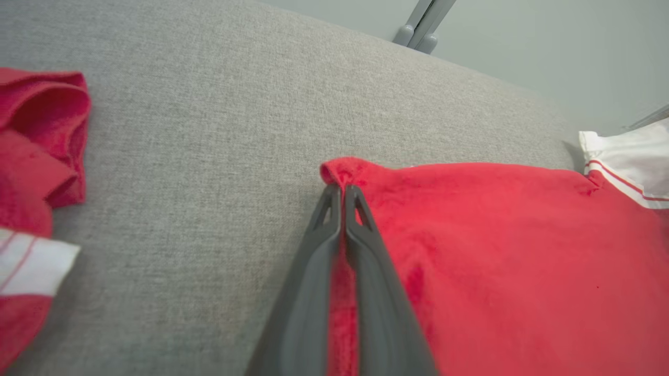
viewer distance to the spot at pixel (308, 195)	0.13 m
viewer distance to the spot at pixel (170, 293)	0.09 m
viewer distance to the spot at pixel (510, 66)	0.72 m
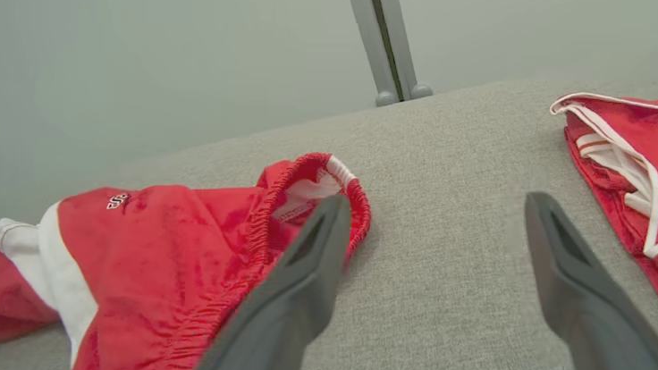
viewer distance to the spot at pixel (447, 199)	0.29 m
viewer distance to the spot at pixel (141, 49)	0.88 m
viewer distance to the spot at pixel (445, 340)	0.21 m
